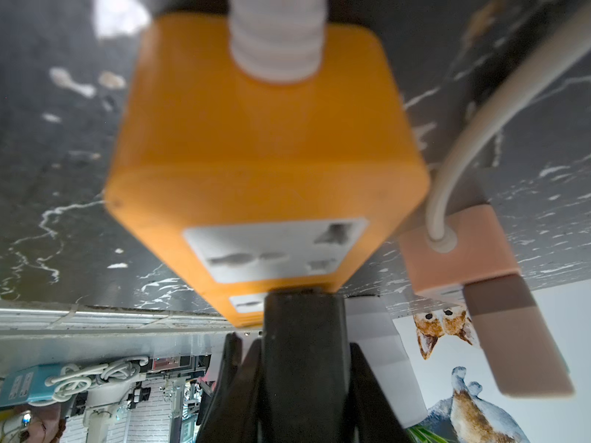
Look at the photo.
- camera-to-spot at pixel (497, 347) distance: 10.7cm.
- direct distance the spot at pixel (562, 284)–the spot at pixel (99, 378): 93.9cm.
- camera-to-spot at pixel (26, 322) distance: 20.9cm.
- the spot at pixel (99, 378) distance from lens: 52.4cm.
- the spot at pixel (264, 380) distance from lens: 7.5cm.
